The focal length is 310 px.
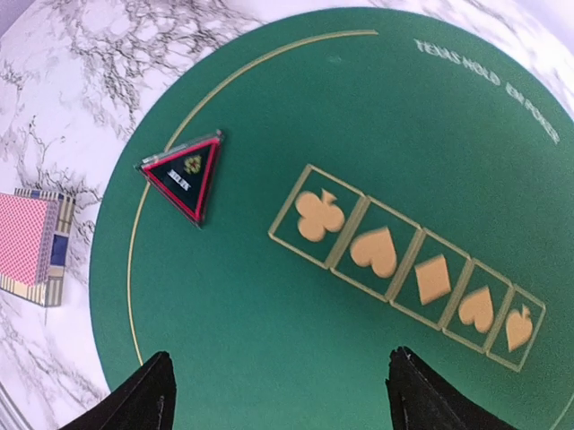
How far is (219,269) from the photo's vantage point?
19.7 centimetres

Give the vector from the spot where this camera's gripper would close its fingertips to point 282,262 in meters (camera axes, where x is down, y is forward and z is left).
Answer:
(-0.020, 0.102, 0.000)

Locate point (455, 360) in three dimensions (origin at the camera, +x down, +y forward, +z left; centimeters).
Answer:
(10.4, 17.6, -12.3)

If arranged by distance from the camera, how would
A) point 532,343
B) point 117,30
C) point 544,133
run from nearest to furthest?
point 532,343, point 544,133, point 117,30

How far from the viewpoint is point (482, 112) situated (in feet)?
0.69

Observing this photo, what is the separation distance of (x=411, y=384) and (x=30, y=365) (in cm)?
29.6

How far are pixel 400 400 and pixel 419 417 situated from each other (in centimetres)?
1.1

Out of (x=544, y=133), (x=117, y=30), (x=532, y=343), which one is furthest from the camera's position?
(x=117, y=30)

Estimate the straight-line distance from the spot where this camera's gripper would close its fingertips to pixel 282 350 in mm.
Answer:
98

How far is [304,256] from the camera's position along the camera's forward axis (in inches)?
7.72

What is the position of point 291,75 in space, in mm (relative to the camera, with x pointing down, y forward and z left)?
(-106, 224, -9)

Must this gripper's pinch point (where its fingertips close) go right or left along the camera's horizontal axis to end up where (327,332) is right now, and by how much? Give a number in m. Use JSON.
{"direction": "right", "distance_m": 0.029}

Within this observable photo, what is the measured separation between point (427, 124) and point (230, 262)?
6.92 inches

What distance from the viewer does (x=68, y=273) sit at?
0.20m

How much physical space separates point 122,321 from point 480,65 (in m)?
0.37

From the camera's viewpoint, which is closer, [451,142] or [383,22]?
[451,142]

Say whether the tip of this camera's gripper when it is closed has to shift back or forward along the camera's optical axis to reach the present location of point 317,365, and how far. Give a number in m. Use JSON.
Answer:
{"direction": "forward", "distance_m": 0.088}

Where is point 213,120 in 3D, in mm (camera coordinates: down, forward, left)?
(-68, 219, 49)

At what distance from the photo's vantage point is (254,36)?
0.23 metres

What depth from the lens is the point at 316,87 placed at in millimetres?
221

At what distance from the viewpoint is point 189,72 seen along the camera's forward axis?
0.756ft

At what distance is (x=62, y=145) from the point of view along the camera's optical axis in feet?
0.74

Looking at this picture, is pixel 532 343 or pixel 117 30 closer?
pixel 532 343

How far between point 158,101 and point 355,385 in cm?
25.6

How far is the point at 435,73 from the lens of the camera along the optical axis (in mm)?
220

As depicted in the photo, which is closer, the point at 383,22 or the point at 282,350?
the point at 282,350

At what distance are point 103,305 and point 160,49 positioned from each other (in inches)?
8.76
